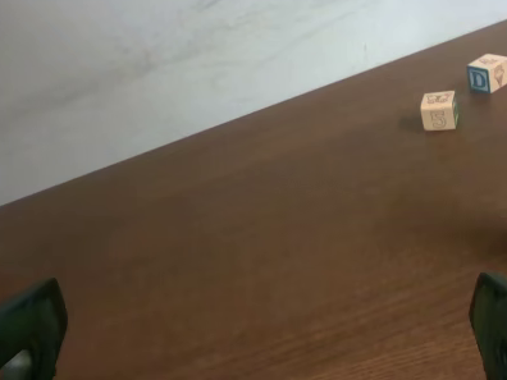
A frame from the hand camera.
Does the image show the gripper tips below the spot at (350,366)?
No.
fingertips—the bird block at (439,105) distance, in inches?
It's 14.4 in.
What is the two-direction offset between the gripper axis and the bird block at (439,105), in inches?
It's 6.5 in to the right and 2.7 in down in the gripper's frame.
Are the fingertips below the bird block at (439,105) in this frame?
Yes.
